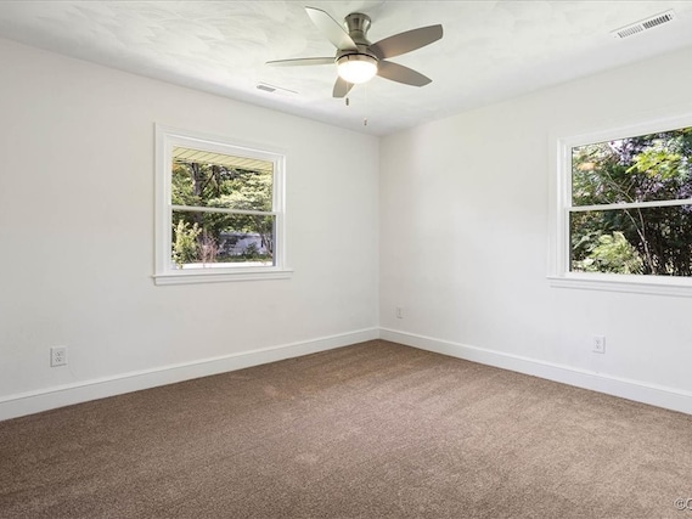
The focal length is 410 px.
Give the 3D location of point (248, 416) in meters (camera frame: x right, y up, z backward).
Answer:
(-0.69, -1.11, -2.92)

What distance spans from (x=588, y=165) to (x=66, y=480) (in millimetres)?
4250

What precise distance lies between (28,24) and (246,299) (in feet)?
8.53

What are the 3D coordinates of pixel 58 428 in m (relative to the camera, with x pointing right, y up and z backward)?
(-1.88, -1.11, -2.76)

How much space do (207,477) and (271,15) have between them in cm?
268

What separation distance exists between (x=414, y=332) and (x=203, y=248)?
8.44ft

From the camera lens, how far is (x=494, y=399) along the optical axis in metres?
3.17

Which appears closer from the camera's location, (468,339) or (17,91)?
(17,91)

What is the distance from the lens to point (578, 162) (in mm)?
3523

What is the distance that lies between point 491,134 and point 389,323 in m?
2.54

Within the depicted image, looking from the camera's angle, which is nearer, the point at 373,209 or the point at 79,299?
the point at 79,299

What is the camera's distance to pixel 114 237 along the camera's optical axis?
3.37 m

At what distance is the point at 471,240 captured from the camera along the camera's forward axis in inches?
168

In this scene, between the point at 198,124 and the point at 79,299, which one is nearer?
the point at 79,299

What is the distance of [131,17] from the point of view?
2588mm

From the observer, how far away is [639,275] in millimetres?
3168

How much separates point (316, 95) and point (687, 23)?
2.79 metres

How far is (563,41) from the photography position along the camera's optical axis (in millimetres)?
2768

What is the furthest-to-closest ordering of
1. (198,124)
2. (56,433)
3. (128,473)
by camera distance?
(198,124) → (56,433) → (128,473)

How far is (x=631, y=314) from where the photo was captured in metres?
3.13

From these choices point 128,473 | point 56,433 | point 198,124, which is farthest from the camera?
point 198,124

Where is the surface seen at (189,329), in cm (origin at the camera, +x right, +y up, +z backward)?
(-142, -64, -376)

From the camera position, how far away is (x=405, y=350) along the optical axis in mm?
4672
